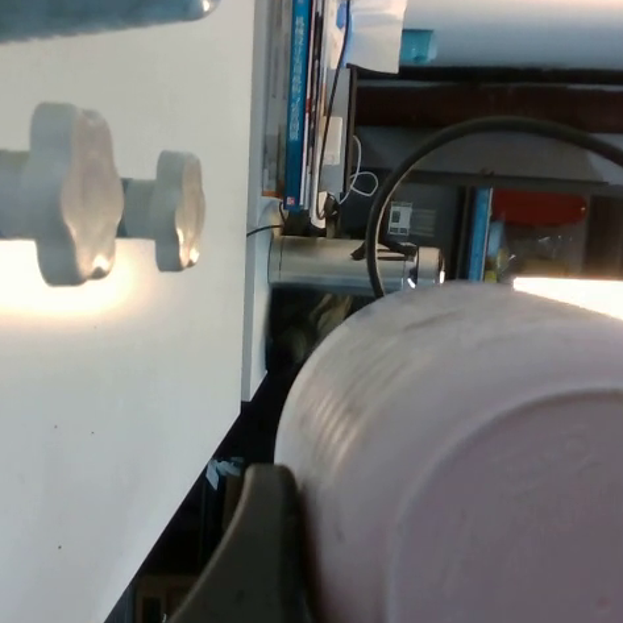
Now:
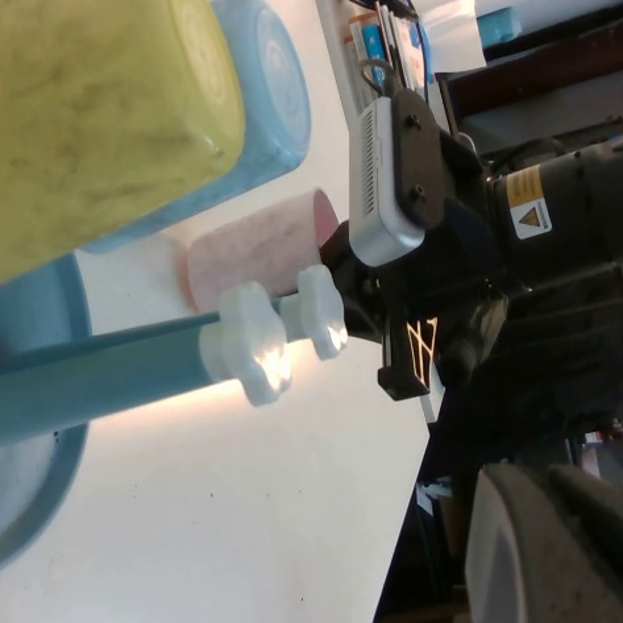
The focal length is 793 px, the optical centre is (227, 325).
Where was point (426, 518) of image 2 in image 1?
[209, 491]
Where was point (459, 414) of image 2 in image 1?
[270, 405]
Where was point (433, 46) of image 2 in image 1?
[355, 35]
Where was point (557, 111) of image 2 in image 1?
[440, 149]
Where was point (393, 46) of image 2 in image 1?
[319, 14]
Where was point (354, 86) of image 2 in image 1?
[271, 42]
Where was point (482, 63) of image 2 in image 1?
[394, 71]
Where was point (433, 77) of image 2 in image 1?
[347, 66]
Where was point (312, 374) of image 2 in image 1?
[142, 315]
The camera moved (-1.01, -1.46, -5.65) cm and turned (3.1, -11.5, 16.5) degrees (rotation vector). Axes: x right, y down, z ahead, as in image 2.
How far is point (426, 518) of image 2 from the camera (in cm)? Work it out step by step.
Same point in image 1: (209, 491)
Lens distortion: small
With the camera's turn undone = (209, 491) rotated by (-3.1, 11.5, -16.5) degrees = (425, 515)
Parallax in y = 515 - 518 = -3 px, too small to triangulate
Depth ≈ 262.2 cm
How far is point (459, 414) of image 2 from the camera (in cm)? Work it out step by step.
Same point in image 1: (270, 405)
Lens distortion: small
With the camera's turn undone = (270, 405) rotated by (-3.1, 11.5, -16.5) degrees = (461, 412)
Parallax in x = 461 - 459 = 2 px, too small to triangulate
Depth ≈ 180.0 cm
